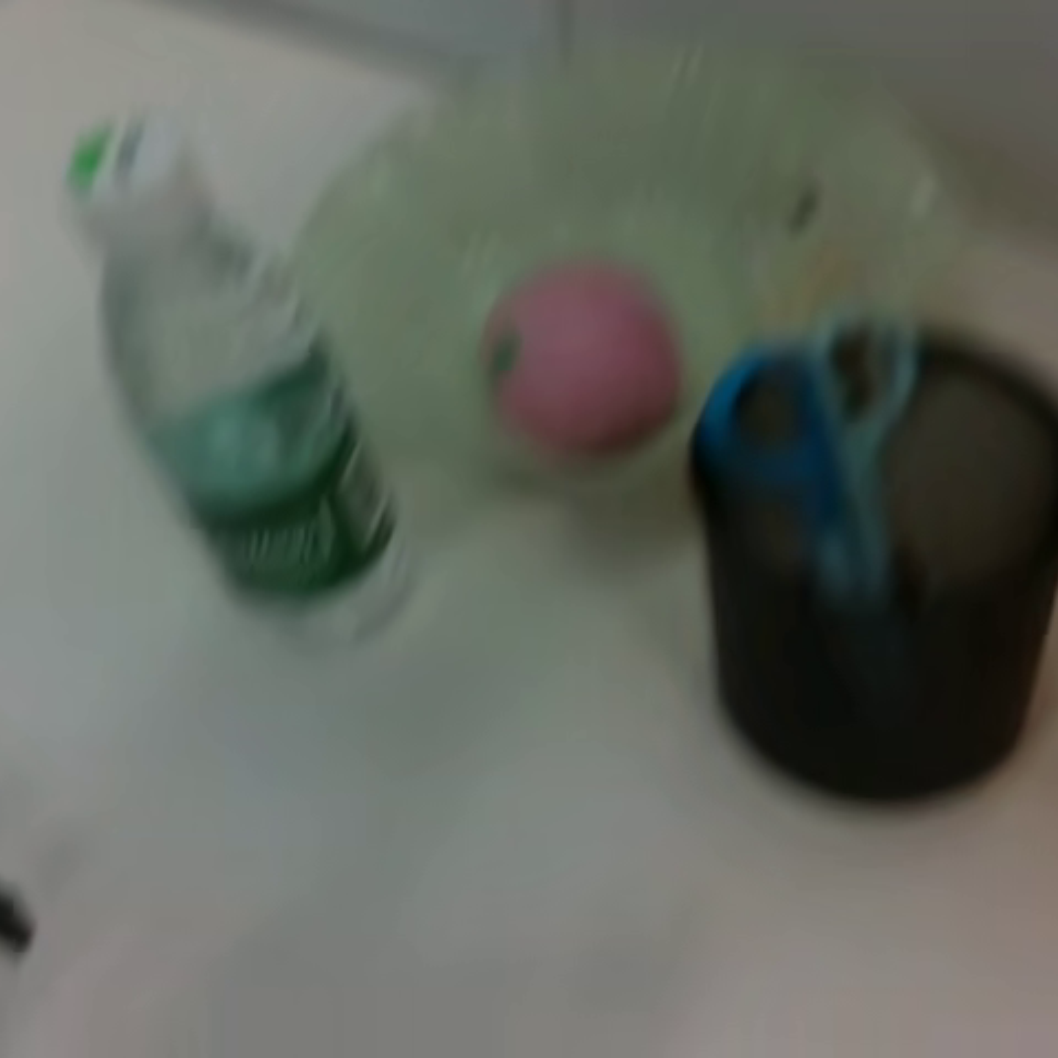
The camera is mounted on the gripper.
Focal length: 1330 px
Shifting the bottle at column 221, row 362 which way, left or right in the camera view, would widen the horizontal gap between it and the scissors?

Left

Sweeping a sheet leftward across the whole view, which ends up covered first: the scissors or the bottle at column 221, row 362?

The scissors

With pixel columns counted from the left edge, is the pen holder at column 891, row 699's column minus the centre column positive or negative?

Positive

